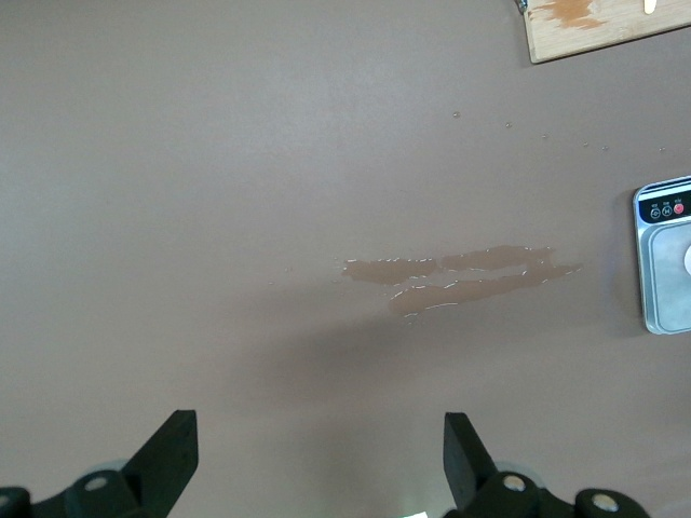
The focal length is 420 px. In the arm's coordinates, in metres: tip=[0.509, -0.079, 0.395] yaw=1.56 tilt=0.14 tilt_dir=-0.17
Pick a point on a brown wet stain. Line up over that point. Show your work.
Brown wet stain: at (458, 294)
Where the gripper would land: (347, 243)
Offset right in the picture ≈ 0.150 m
Offset up in the picture ≈ -0.072 m
Picture right, in the arm's axes = (cos(yaw), sin(yaw)) = (cos(1.56), sin(1.56)) = (0.011, 1.000)
Picture up, in the arm's axes = (-sin(yaw), cos(yaw)) = (-1.000, 0.011)
Move = offset right × picture right + offset up × picture up = 0.150 × (0.011, 1.000) + (-0.072) × (-1.000, 0.011) = (0.074, 0.149) m
New position = tip + move = (0.509, -0.079) + (0.074, 0.149) = (0.583, 0.070) m
Distance to move = √(0.074² + 0.149²) = 0.166 m
Already lined up (within 0.02 m)? 0.166 ≥ 0.02, so no
